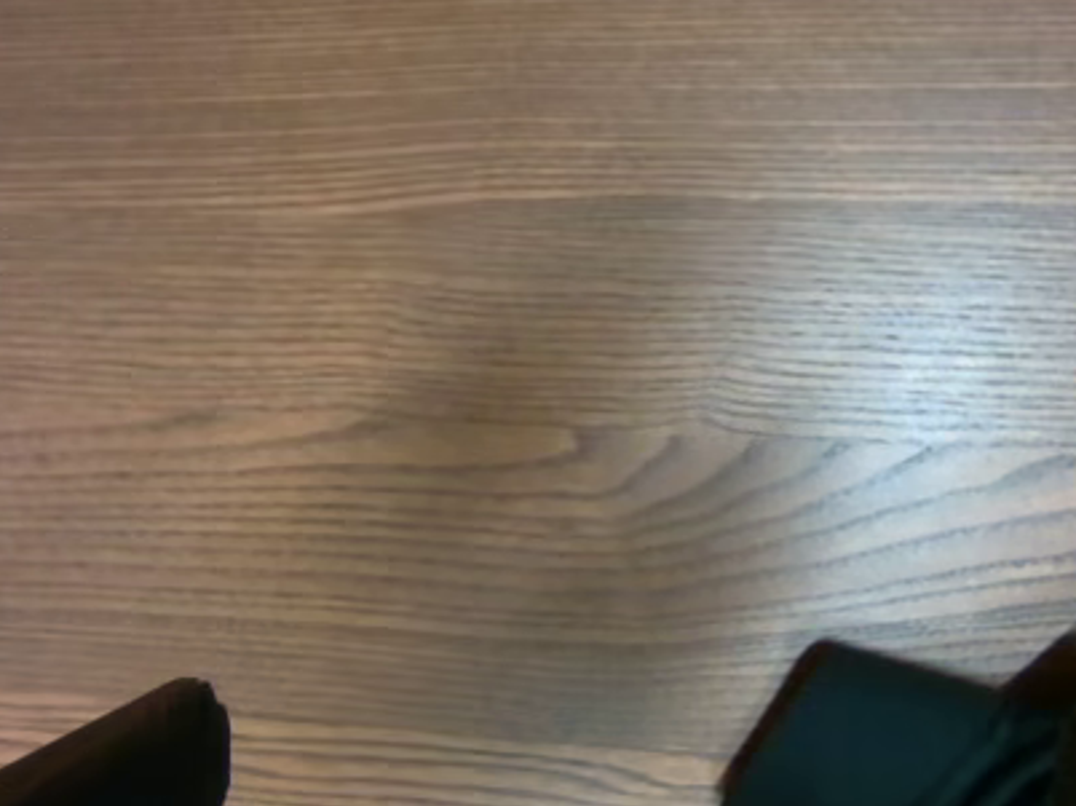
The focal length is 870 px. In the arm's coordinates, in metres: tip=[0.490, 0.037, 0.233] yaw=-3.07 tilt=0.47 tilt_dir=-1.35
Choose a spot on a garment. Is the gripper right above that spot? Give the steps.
Garment: at (892, 777)
Spot straight below the gripper: (691, 516)
Offset right in the picture ≈ 0.071 m
Offset up in the picture ≈ -0.088 m
Picture right, in the arm's axes = (cos(yaw), sin(yaw)) = (cos(-3.07), sin(-3.07)) = (-0.997, -0.072)
Picture up, in the arm's axes = (-sin(yaw), cos(yaw)) = (0.072, -0.997)
Move = offset right × picture right + offset up × picture up = 0.071 × (-0.997, -0.072) + (-0.088) × (0.072, -0.997) = (-0.077, 0.083) m
New position = tip + move = (0.490, 0.037) + (-0.077, 0.083) = (0.413, 0.120) m
Distance to move = √((-0.077)² + 0.083²) = 0.113 m
Lined up (within 0.02 m)? 0.113 ≥ 0.02, so no
